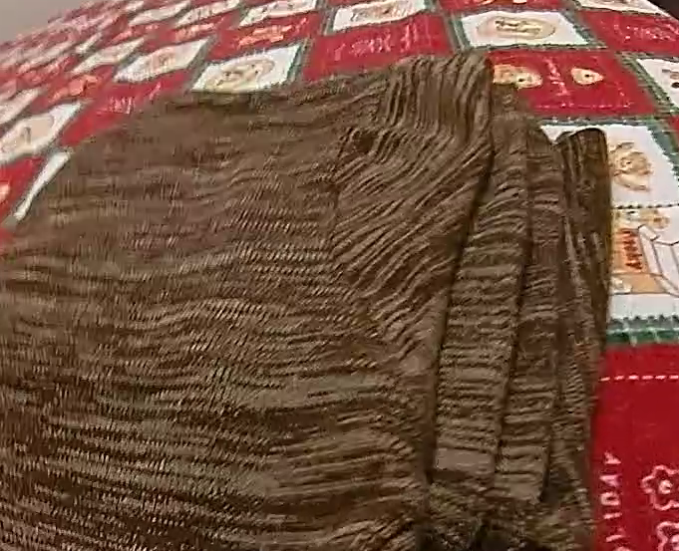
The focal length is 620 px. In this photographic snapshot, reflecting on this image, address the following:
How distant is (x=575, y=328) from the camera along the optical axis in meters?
0.153

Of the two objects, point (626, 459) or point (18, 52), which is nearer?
point (626, 459)

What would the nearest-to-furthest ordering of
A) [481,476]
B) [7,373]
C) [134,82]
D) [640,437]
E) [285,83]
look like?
[481,476] < [640,437] < [7,373] < [285,83] < [134,82]

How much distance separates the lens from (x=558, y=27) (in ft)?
1.224

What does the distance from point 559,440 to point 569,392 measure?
0.052 ft

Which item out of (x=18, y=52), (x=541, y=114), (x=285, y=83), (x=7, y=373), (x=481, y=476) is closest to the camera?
(x=481, y=476)

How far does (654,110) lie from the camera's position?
0.265 metres

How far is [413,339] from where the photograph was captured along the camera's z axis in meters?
0.144

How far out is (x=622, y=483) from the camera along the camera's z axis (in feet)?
0.410

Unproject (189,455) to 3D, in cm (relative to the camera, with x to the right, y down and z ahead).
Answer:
(-3.4, 4.0, 13.1)

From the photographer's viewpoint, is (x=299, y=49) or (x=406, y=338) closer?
(x=406, y=338)

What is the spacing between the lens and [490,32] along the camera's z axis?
0.378 m

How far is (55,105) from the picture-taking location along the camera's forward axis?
1.626ft

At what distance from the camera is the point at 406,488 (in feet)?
0.355

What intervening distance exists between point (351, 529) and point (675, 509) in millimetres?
75

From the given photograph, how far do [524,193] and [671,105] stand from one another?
0.150m

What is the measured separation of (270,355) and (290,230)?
53mm

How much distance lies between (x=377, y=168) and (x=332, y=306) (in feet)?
0.227

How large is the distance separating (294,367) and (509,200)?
8.7cm

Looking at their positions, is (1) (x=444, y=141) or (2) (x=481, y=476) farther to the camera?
(1) (x=444, y=141)

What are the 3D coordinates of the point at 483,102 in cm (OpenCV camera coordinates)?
(5.5, -7.0, 23.1)

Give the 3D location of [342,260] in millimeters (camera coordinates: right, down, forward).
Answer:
(1, -4, 173)

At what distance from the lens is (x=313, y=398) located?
0.444 feet
